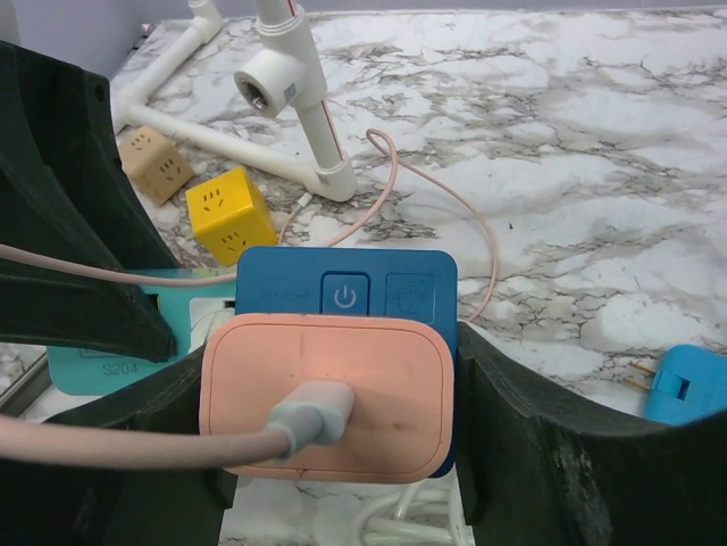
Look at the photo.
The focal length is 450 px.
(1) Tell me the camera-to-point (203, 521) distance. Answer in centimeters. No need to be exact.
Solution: 10
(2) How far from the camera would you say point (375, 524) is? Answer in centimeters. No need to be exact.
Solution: 30
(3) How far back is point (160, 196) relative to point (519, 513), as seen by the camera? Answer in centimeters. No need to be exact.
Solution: 42
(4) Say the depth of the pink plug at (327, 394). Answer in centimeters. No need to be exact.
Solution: 9
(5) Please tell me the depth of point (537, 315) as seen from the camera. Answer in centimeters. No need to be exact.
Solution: 34
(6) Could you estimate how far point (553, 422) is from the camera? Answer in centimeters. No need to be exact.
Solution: 7
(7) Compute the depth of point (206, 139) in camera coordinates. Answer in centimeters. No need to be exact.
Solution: 50
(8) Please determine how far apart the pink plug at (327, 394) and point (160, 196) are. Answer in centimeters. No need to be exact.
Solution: 47
